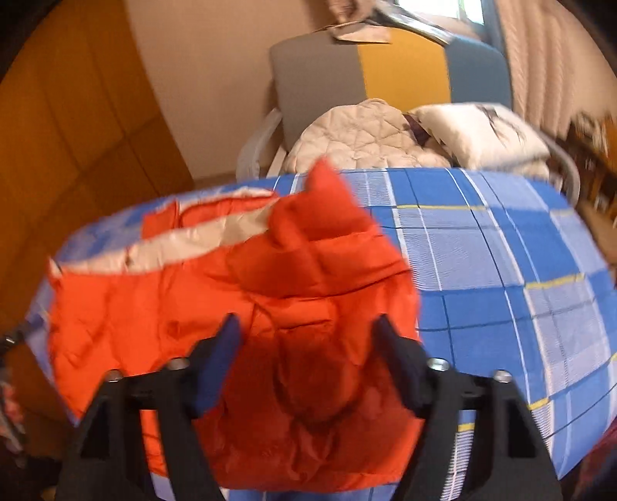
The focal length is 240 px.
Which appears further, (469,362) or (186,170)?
(186,170)

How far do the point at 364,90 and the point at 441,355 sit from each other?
3.241ft

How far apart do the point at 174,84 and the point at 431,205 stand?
1671 mm

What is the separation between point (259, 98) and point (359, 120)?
763 mm

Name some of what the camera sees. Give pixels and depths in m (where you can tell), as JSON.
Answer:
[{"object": "blue checked tablecloth", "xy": [501, 278], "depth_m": 0.237}, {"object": "grey-yellow-blue chair", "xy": [385, 69], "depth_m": 0.706}, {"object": "pillow", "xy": [481, 130], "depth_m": 0.511}, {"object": "puffy orange quilted jacket", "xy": [239, 308]}, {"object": "beige quilted garment", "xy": [355, 139], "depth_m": 0.749}]

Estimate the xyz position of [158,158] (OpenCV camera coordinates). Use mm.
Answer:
(-1004, -672, 1269)

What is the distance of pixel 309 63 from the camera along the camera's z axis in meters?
0.743

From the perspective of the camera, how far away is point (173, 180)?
143.7 centimetres

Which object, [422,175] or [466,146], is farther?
[466,146]

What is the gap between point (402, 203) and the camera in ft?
1.176

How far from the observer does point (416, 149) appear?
2.289 feet

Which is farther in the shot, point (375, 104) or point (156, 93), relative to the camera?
point (156, 93)

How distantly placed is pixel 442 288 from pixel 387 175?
0.256m

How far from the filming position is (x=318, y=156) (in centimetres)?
70.9

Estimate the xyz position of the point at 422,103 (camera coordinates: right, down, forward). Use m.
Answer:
(0.492, -0.662, 0.772)

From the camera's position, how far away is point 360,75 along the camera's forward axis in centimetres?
74.5

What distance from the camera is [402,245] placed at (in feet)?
0.997

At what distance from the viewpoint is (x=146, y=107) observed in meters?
1.055
